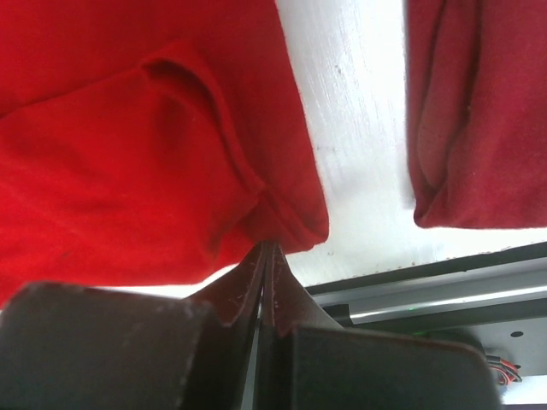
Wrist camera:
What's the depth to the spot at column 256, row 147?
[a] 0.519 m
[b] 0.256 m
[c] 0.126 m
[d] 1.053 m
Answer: c
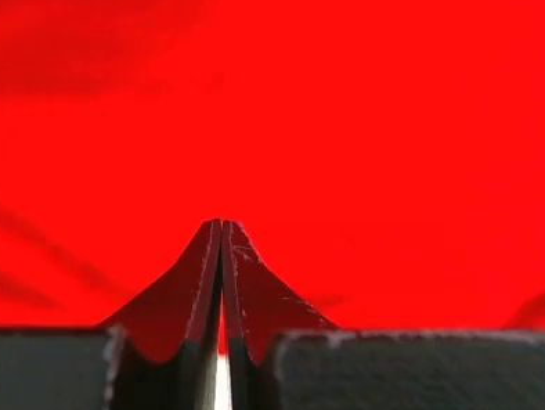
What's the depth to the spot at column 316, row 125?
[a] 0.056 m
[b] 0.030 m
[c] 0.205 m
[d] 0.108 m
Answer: c
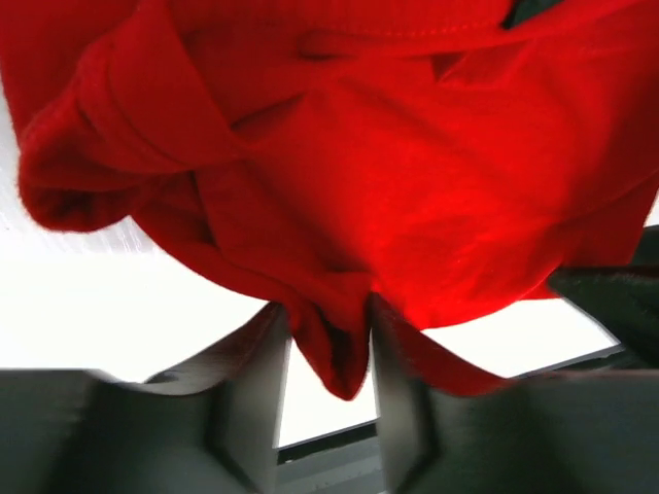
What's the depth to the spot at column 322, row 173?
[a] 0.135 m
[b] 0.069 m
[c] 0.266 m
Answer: a
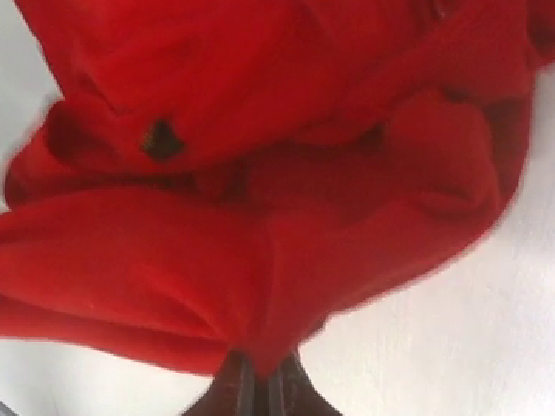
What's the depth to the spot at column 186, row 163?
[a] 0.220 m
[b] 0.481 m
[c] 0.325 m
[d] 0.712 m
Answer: a
